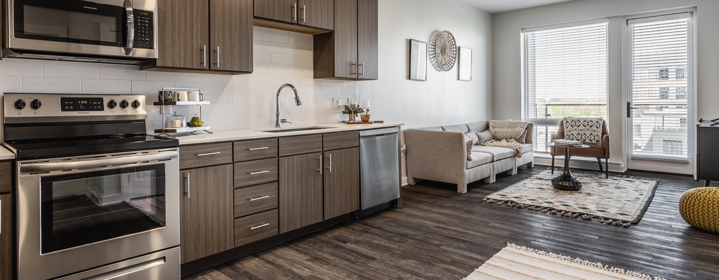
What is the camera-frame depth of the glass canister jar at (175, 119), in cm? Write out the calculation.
Edge pixels: (164, 122), (186, 123)
Real size parallel to the image plane ≈ 14.8 cm
Apparent size = √((186 - 164)² + (123 - 122)²) = 22 px
Focal length ≈ 430 px
Distance = focal length · real size / apparent size = 430 · 14.8 / 22 = 289.3 cm
